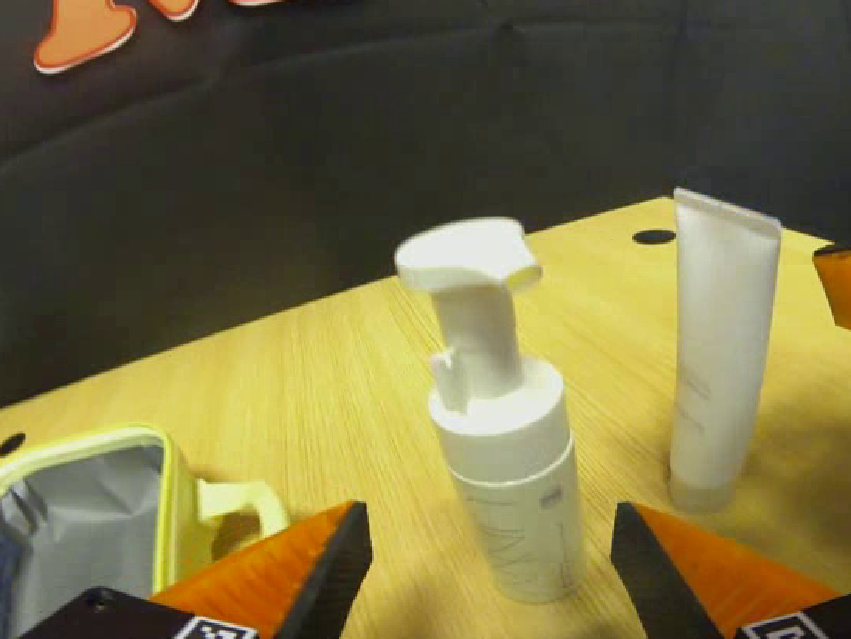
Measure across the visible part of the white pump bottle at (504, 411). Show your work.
Physical size ≈ 4.1 cm
Edge pixels: (436, 427), (565, 397)
Size in the image = √((565 - 436)² + (427 - 397)²) = 132 px
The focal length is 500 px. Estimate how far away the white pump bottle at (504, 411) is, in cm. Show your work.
Distance from the camera = focal length × physical size / size in the image = 500 × 4.1 / 132 = 15.5 cm
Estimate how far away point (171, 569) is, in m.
0.16
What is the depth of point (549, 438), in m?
0.15
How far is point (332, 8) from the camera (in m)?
0.44
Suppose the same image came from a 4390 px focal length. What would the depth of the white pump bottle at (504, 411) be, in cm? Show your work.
Distance from the camera = focal length × physical size / size in the image = 4390 × 4.1 / 132 = 136.4 cm
